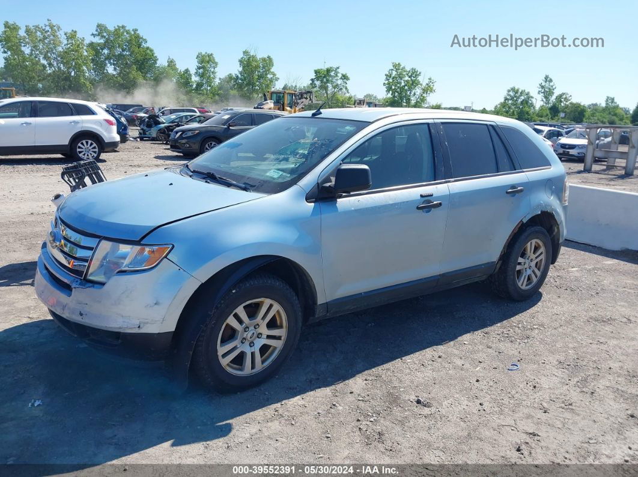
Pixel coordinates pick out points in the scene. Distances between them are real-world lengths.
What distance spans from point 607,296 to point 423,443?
3777 millimetres

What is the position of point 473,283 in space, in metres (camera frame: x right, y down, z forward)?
(1.77, 0.52, 6.11)

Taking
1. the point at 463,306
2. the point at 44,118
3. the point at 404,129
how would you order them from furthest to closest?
the point at 44,118 > the point at 463,306 > the point at 404,129

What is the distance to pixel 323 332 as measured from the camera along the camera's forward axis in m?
4.70

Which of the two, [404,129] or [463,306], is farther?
[463,306]

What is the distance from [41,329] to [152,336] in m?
1.70

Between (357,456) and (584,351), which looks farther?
(584,351)

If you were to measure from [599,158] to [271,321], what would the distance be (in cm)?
2443

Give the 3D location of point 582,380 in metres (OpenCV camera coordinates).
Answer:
(2.01, 1.08, 4.07)

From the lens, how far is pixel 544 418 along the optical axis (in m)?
3.54

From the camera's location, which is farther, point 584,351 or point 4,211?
point 4,211

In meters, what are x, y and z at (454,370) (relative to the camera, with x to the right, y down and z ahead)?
(1.05, 1.02, 4.13)

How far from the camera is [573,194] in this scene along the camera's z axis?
8539mm

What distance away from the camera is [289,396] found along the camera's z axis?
363cm

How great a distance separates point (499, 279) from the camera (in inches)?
212

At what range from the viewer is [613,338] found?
4.85m

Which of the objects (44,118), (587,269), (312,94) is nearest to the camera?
(587,269)

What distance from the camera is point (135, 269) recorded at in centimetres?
316

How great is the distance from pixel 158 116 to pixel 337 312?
103ft

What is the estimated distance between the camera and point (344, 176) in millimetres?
3775

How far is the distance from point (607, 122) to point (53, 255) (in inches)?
3112

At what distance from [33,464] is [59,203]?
2.82 metres

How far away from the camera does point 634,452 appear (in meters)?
3.23
